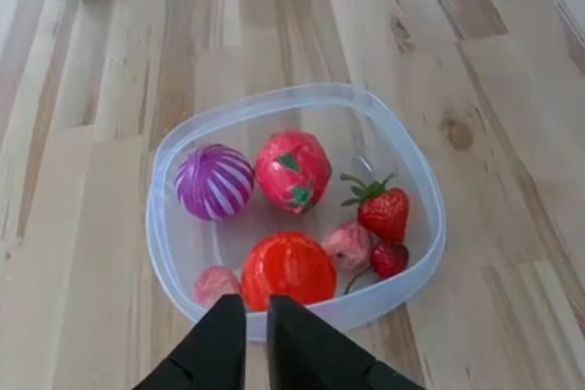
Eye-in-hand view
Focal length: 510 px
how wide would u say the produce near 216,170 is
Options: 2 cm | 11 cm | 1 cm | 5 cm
5 cm
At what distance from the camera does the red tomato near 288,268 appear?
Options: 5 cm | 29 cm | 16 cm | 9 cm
29 cm
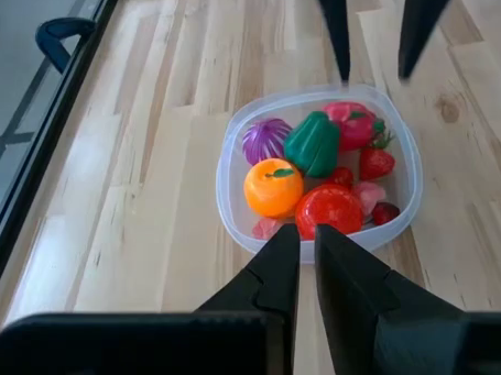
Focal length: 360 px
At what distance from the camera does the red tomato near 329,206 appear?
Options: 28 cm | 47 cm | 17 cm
28 cm
